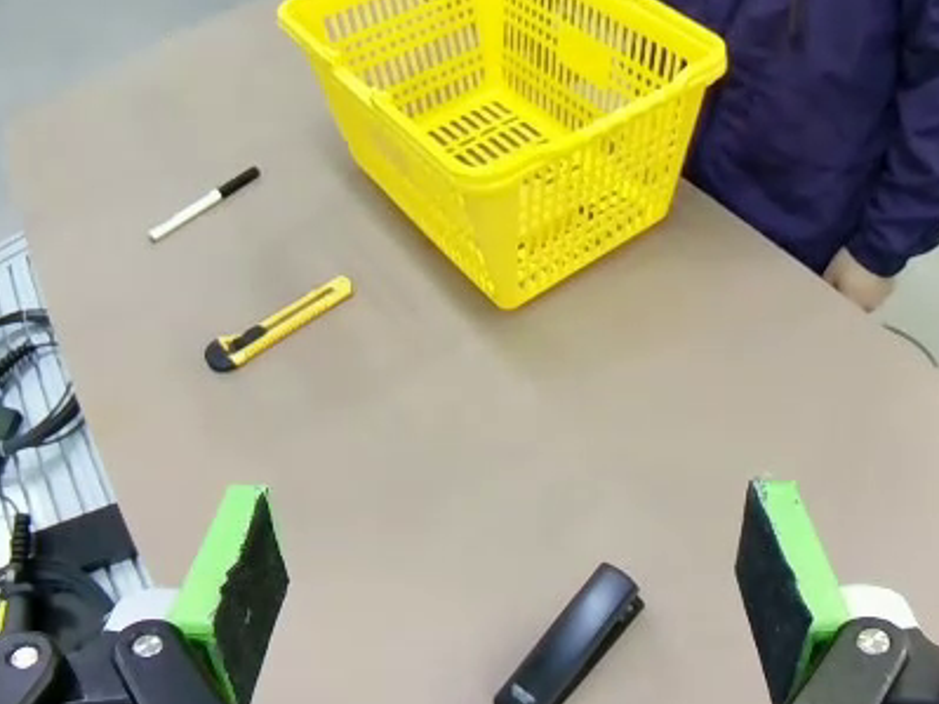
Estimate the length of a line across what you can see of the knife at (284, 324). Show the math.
True size ≈ 14.4 cm
Edge pixels: (208, 364), (352, 289)
Size in the image = √((352 − 208)² + (364 − 289)²) = 162 px
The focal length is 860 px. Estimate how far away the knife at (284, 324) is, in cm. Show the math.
Depth = focal length × true size ÷ size in the image = 860 × 14.4 ÷ 162 = 76.4 cm
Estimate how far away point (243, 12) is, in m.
1.160
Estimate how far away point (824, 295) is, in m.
0.705
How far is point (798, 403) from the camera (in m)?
0.632
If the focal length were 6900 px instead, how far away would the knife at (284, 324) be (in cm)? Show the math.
Depth = focal length × true size ÷ size in the image = 6900 × 14.4 ÷ 162 = 613.3 cm
